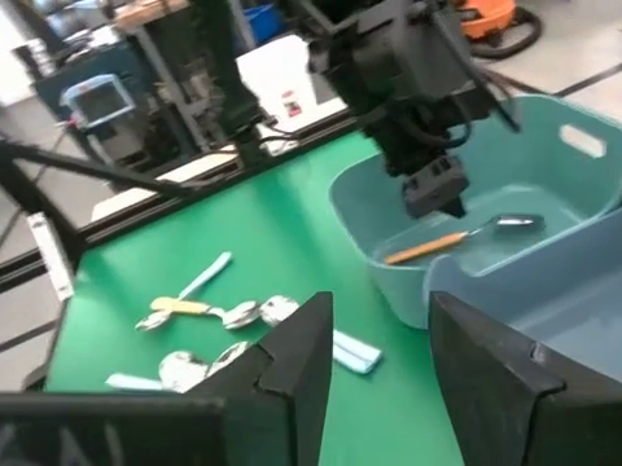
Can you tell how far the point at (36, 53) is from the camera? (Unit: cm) The point at (36, 53) sits about 243.2 cm away.
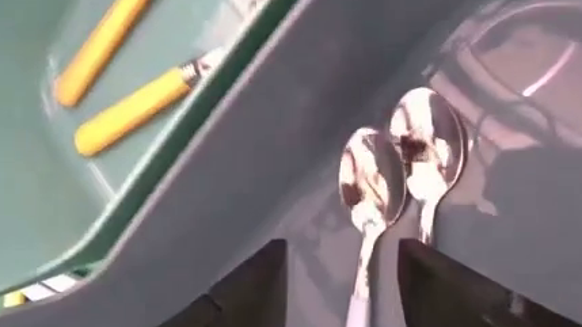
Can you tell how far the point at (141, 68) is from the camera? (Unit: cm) The point at (141, 68) sits about 25.7 cm away.
